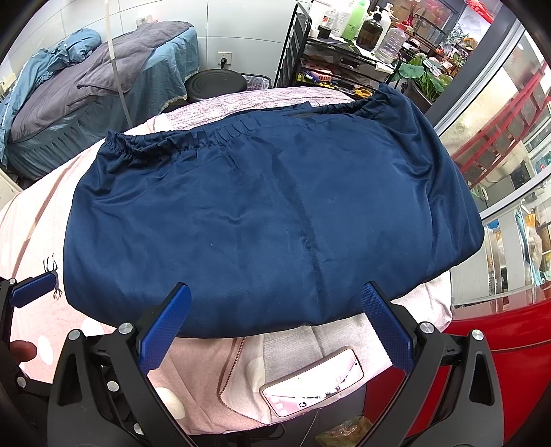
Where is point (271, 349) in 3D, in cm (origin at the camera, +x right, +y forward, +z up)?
(-0.4, 29.0, -19.5)

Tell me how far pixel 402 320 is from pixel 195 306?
15.9 centimetres

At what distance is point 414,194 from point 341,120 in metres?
0.147

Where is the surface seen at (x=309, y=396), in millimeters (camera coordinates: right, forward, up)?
(58, 261, -283)

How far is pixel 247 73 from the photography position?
1104 mm

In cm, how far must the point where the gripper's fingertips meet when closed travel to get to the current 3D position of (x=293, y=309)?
6.9

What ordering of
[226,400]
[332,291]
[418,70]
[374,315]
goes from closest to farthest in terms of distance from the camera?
1. [374,315]
2. [332,291]
3. [226,400]
4. [418,70]

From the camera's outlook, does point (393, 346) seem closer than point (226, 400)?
Yes

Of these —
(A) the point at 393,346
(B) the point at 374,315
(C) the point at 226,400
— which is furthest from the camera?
(C) the point at 226,400

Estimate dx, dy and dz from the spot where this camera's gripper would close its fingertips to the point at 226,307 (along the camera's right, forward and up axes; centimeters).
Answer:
(-4.3, 4.3, -3.7)

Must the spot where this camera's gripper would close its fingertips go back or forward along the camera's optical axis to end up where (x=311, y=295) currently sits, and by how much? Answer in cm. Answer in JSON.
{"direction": "forward", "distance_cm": 5.5}

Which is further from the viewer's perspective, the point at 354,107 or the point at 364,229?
the point at 354,107

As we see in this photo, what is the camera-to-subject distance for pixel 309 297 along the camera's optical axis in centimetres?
18.4

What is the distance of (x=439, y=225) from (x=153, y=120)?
613 millimetres

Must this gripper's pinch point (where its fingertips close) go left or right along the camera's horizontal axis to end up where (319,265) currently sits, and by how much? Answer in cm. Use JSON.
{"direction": "right", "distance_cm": 4.0}

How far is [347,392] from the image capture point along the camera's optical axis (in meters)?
0.284

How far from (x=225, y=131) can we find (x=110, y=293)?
24.4cm

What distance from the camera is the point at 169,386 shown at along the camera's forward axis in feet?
0.801

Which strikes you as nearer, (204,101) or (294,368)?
(294,368)

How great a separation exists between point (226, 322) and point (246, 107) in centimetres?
44.4

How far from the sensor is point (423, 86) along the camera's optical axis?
1460 mm

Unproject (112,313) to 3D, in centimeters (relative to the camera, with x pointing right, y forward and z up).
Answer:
(-17.0, 16.1, -9.4)

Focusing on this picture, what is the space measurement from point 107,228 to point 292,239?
8.14 inches

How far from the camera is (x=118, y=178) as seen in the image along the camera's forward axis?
23.2 cm

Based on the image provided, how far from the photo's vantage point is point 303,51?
516 millimetres

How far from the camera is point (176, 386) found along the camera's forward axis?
0.811 feet

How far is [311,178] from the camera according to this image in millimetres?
225
